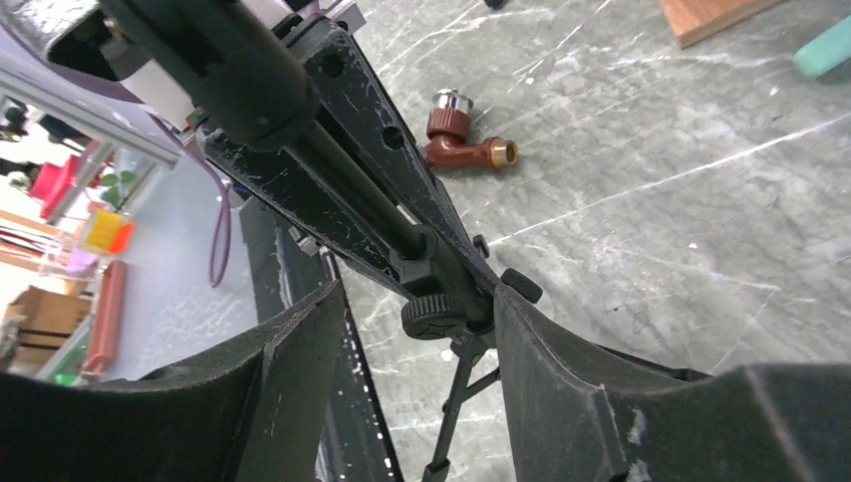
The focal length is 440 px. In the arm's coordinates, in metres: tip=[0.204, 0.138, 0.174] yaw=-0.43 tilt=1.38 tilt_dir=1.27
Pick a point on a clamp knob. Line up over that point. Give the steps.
Clamp knob: at (436, 313)
Spot straight below the gripper: (416, 293)
Gap right in the picture ~ 0.010 m
Gap up in the picture ~ -0.009 m
Picture right, in the arm's axes = (cos(yaw), sin(yaw)) = (cos(-0.43), sin(-0.43)) = (0.909, -0.417)
Picture up, in the arm's axes = (-sin(yaw), cos(yaw)) = (0.417, 0.909)
Move = gap right * picture right + gap up * picture up = 0.010 * (0.909, -0.417) + (-0.009) * (0.417, 0.909) = (0.005, -0.012) m
Target = tip + move = (0.204, 0.138) + (0.005, -0.012) = (0.209, 0.126) m
Length of the move = sqrt(0.005**2 + (-0.012)**2) = 0.013 m
Already lined up (within 0.02 m)? 0.013 < 0.02, so yes
